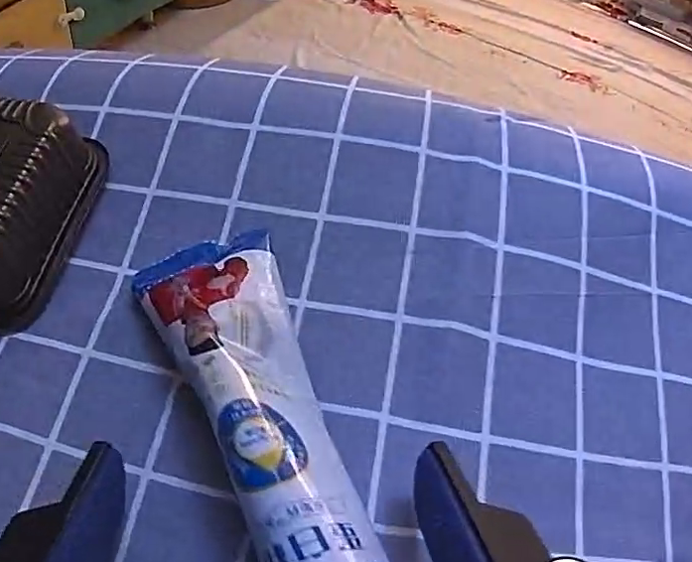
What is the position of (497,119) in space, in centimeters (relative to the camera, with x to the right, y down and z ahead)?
(5.0, -5.2, 18.8)

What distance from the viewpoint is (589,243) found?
170mm

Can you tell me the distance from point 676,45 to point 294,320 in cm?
211.2

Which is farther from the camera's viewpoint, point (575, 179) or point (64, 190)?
point (575, 179)

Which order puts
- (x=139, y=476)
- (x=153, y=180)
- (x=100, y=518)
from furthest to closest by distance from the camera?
(x=153, y=180) > (x=139, y=476) > (x=100, y=518)

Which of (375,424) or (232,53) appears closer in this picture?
(375,424)

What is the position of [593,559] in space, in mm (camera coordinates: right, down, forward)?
(58, 61, 120)

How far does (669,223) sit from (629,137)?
123.0 centimetres

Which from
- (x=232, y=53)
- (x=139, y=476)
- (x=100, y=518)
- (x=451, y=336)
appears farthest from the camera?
(x=232, y=53)

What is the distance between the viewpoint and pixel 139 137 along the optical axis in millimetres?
181

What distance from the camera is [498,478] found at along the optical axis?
13.1 centimetres

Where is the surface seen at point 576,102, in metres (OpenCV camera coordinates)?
(0.541, -0.411, 1.308)

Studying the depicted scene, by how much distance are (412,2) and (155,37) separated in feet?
2.490

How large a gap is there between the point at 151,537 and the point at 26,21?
1.525 metres

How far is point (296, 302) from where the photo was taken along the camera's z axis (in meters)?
0.155

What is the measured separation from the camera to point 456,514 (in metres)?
0.094

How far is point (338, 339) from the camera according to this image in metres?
0.150

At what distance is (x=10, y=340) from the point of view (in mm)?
142

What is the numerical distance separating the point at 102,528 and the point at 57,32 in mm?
1604

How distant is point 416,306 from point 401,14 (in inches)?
62.33

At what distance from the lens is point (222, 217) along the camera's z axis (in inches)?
6.62

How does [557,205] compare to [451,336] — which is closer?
[451,336]

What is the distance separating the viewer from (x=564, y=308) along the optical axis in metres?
0.160
